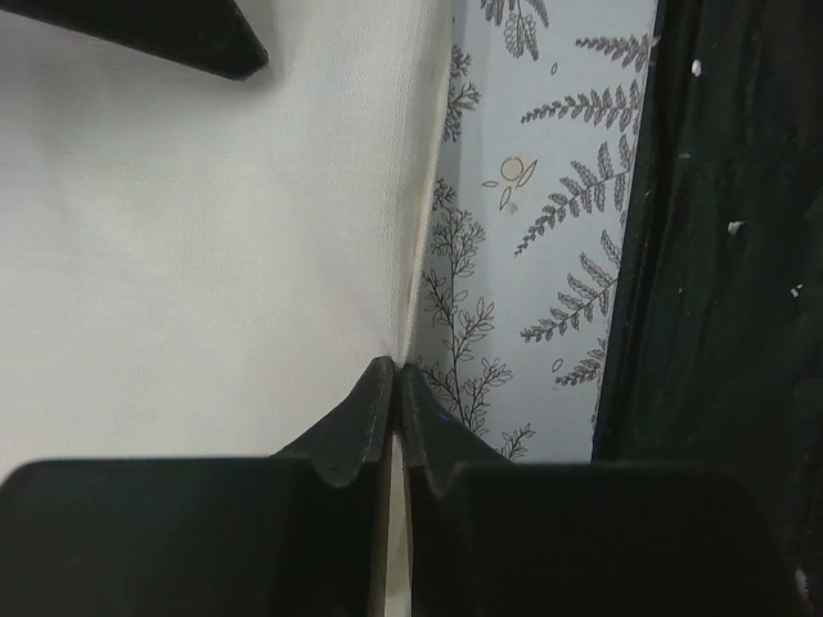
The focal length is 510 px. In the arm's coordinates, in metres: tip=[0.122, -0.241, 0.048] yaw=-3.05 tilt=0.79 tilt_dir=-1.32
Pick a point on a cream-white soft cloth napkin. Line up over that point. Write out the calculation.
Cream-white soft cloth napkin: pixel (212, 238)
Spot straight below the gripper: (409, 357)
Offset right in the image ~ -0.071 m
Offset up in the image ~ 0.041 m
Image right, in the arm's axes = (cos(yaw), sin(yaw)) = (cos(-3.05), sin(-3.05)) = (-0.996, -0.091)
Image up, in the arm's axes = (-sin(yaw), cos(yaw)) = (0.091, -0.996)
Move = offset right * image right + offset up * image up = -0.071 * (-0.996, -0.091) + 0.041 * (0.091, -0.996) = (0.074, -0.034) m
Target = tip + move = (0.122, -0.241) + (0.074, -0.034) = (0.196, -0.275) m
Distance to move = sqrt(0.074**2 + (-0.034)**2) = 0.081 m
Lined up before moving (within 0.02 m)? 0.081 >= 0.02, so no
